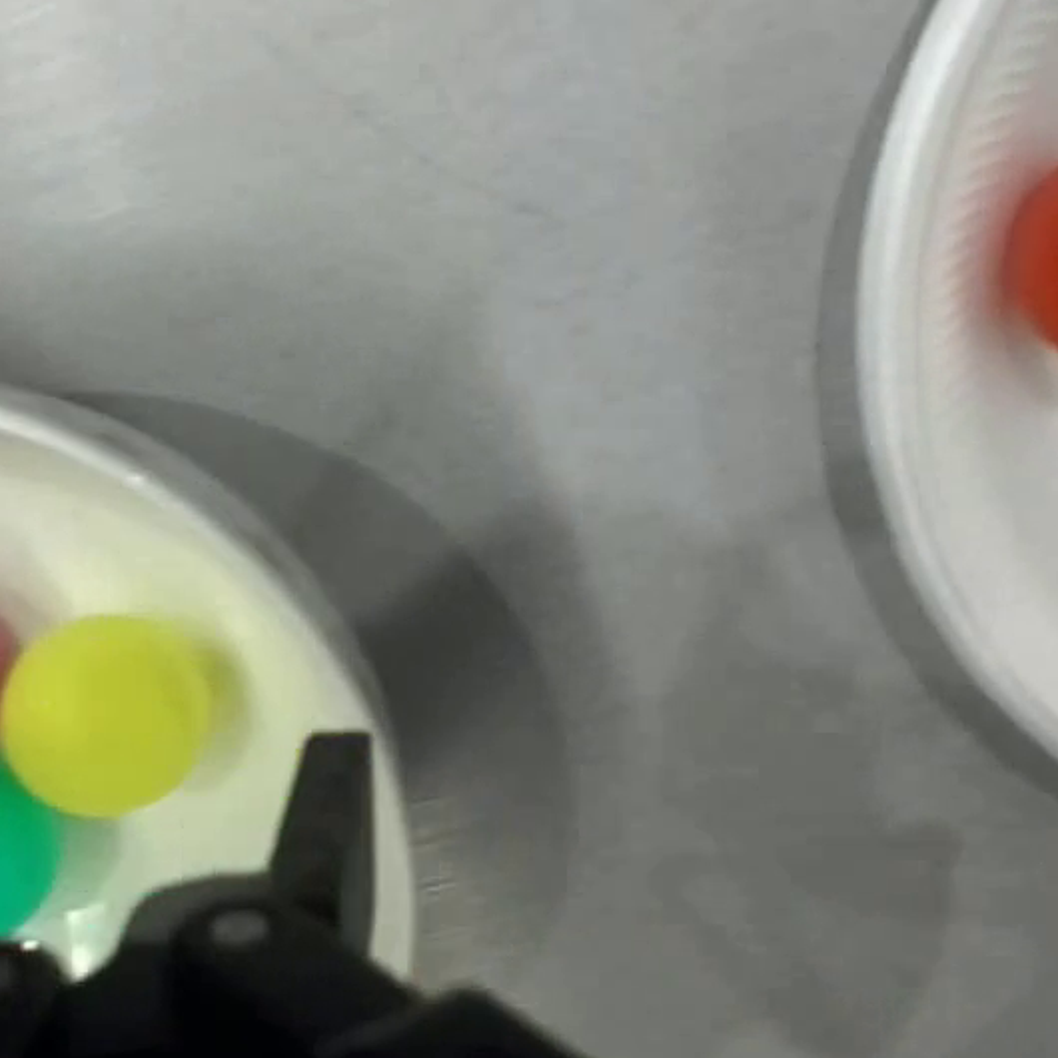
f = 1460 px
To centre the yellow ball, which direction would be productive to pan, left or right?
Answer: left
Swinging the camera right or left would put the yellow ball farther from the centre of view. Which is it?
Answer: right
